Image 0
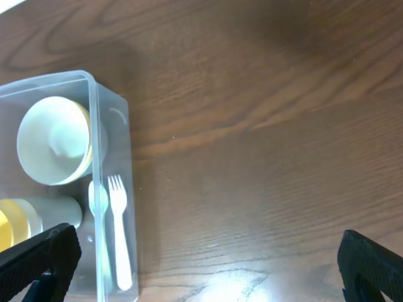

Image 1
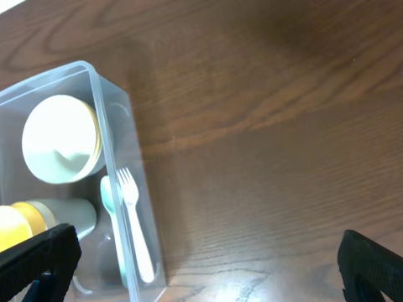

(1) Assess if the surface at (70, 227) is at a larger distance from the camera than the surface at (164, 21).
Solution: No.
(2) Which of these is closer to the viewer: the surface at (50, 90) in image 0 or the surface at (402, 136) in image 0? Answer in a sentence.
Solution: In the comparison between the surface at (50, 90) in image 0 and the surface at (402, 136) in image 0, the closer to the camera is the surface at (402, 136) in image 0.
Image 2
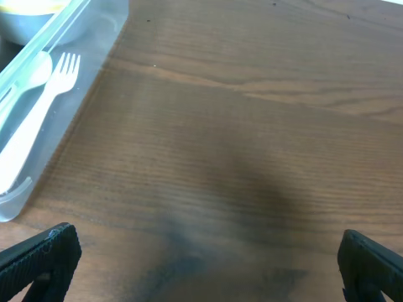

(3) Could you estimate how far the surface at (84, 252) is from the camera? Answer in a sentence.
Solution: The estimated depth of the surface at (84, 252) from the camera is 18.8 cm.
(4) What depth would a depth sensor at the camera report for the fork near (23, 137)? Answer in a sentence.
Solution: The depth of the fork near (23, 137) is 22.7 cm.
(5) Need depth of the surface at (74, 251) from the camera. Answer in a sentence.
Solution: The camera's distance to the surface at (74, 251) comes out to 9.7 cm.
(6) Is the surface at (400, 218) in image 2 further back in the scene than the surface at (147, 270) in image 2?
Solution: Yes.
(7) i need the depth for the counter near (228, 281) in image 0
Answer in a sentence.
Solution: The counter near (228, 281) in image 0 has a depth from the camera of 34.9 cm.
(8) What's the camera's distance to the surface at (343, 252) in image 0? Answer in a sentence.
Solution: The distance from the camera to the surface at (343, 252) in image 0 is 9.0 cm.
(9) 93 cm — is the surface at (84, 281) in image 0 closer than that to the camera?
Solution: Yes.
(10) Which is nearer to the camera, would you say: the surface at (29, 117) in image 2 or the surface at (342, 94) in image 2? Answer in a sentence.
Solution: Between the surface at (29, 117) in image 2 and the surface at (342, 94) in image 2, the one that comes first in depth is the surface at (29, 117) in image 2.
